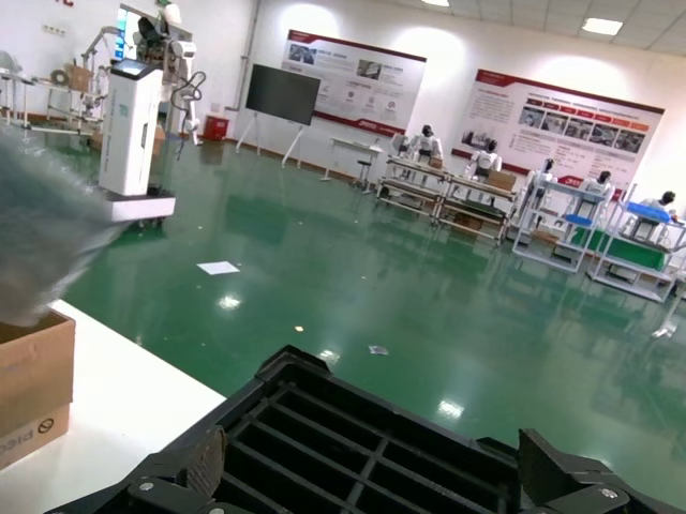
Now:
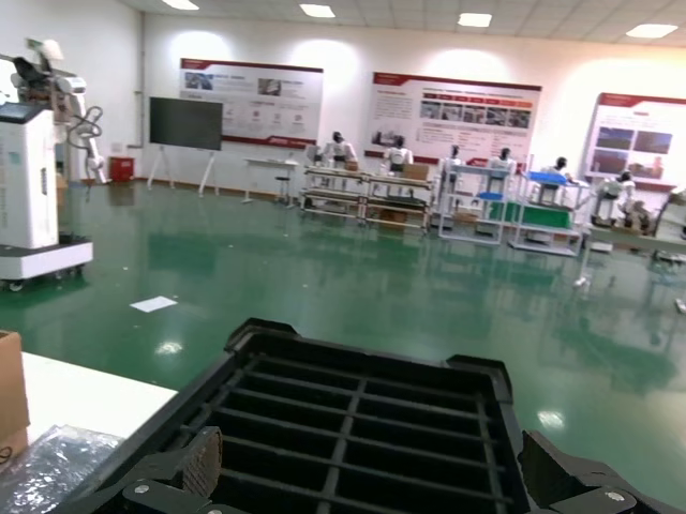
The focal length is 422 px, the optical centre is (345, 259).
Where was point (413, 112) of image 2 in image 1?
[511, 117]
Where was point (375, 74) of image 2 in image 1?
[480, 71]
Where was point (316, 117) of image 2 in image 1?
[410, 106]
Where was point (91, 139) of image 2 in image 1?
[191, 102]
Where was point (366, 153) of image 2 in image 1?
[453, 152]
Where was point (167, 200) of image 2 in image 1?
[251, 166]
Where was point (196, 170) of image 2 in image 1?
[283, 141]
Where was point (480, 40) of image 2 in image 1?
[603, 49]
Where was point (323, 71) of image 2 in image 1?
[426, 60]
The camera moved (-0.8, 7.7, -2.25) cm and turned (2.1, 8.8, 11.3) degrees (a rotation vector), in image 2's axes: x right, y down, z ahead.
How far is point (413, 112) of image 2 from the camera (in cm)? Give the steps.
In image 1: (511, 117)
Lens distortion: small
Corrected for the turn = (511, 117) rotated by (-2.1, -8.8, -11.3) degrees = (411, 117)
Parallax in y = 117 - 112 = 5 px, too small to triangulate
Estimated depth: about 712.6 cm
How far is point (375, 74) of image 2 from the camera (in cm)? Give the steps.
In image 1: (480, 71)
Lens distortion: small
Corrected for the turn = (480, 71) rotated by (-2.1, -8.8, -11.3) degrees = (375, 79)
Parallax in y = 79 - 74 = 5 px, too small to triangulate
Estimated depth: about 715.0 cm
